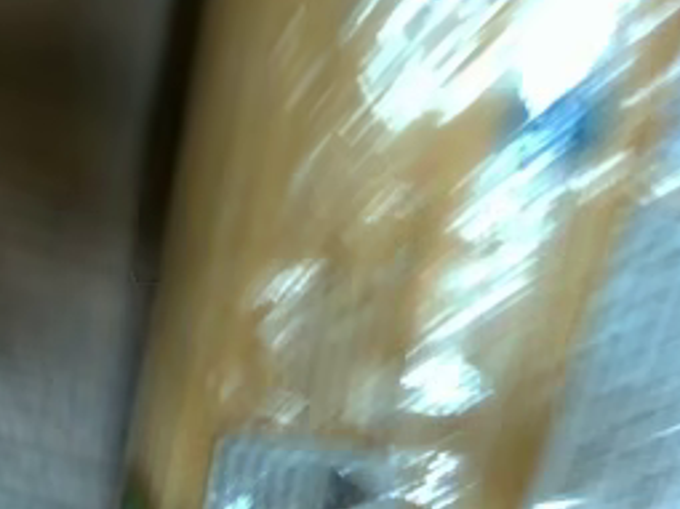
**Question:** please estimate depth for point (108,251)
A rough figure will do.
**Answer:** 12 centimetres.

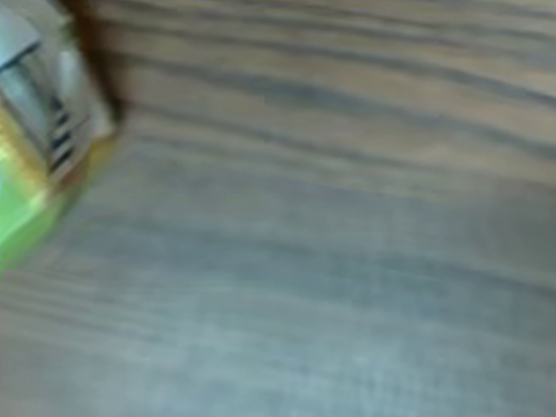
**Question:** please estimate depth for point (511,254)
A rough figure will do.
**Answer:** 18 centimetres.

